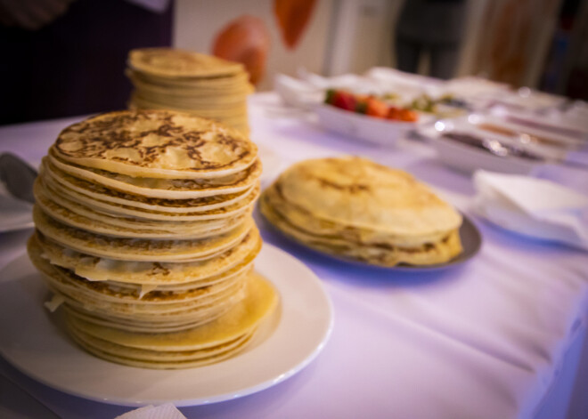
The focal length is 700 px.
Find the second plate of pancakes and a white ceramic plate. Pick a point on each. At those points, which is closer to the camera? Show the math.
Second plate of pancakes: pixel (368, 215), depth ≈ 79.9 cm
White ceramic plate: pixel (366, 124), depth ≈ 123.7 cm
Depths: 79.9 < 123.7
Closer: second plate of pancakes
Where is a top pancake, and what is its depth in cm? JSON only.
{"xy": [157, 146], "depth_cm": 61.0}
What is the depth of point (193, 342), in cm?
60.3
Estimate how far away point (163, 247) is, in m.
0.58
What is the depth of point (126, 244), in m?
0.58
